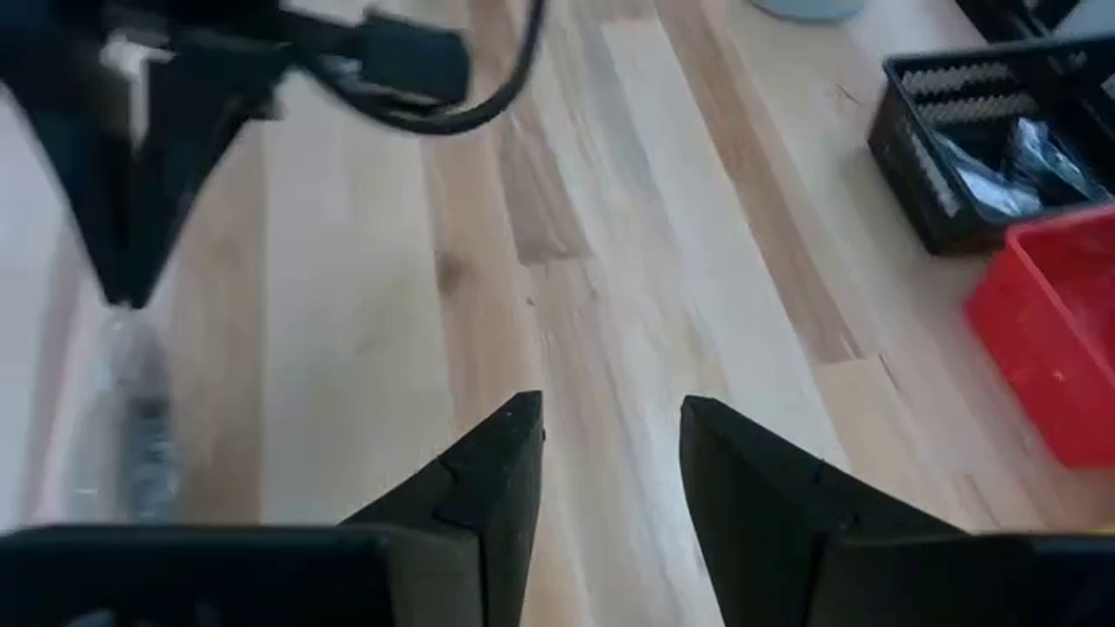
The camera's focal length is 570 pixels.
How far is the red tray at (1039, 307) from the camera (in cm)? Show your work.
Actual size ≈ 9.7 cm
Opposite edges: (1040, 222), (1040, 429)
Size in pixels = 429 - 222 = 207 px
Distance = focal length · actual size / size in pixels = 570 · 9.7 / 207 = 26.7 cm
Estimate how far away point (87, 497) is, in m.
0.242
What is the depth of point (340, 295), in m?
0.291
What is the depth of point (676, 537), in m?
0.244
